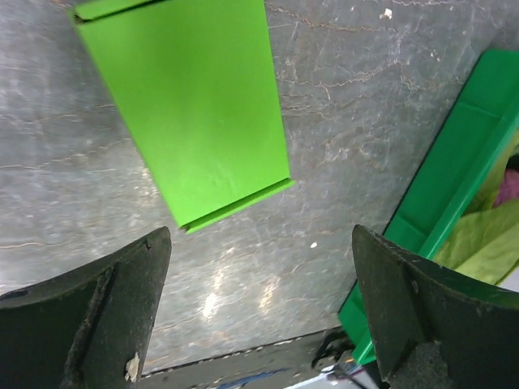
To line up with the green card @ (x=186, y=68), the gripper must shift left.
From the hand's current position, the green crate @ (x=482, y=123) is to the right.
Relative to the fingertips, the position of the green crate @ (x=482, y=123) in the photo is higher.
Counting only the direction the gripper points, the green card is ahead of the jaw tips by 6.1 centimeters.
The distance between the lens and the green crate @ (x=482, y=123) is 27.0 centimeters.
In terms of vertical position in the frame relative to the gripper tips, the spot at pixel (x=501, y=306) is further down.
